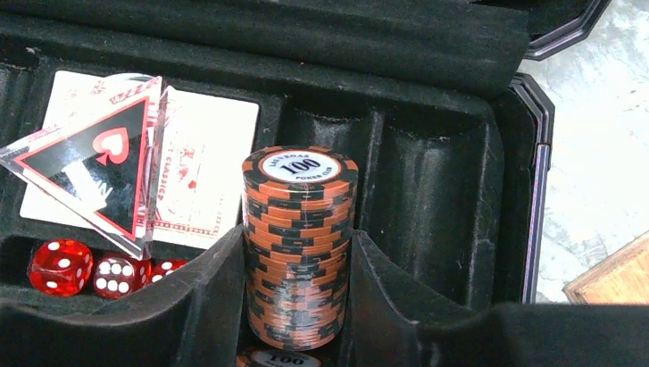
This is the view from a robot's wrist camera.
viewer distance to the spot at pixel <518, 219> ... 5.9 inches
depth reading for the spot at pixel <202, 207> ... 6.4 inches
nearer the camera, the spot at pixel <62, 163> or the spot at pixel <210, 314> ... the spot at pixel <210, 314>
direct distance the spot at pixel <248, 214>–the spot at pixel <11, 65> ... 6.0 inches
